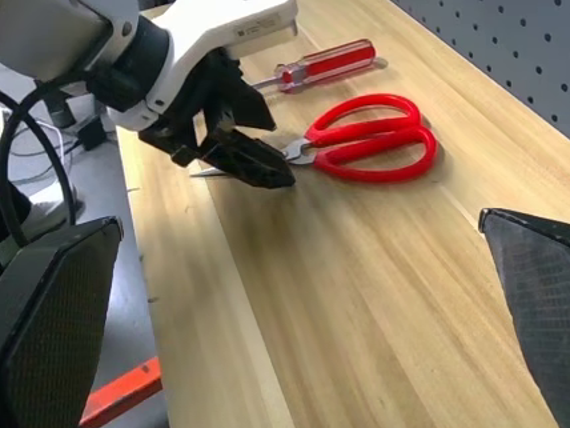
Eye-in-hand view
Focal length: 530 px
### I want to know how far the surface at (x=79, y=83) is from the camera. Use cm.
26.2

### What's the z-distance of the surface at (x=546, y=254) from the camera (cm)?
8.6

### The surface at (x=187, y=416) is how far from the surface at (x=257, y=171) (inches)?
5.9

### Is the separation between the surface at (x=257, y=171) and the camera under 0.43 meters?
Yes.

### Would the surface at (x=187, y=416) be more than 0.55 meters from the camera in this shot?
No.

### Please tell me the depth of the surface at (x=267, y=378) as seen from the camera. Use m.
0.260

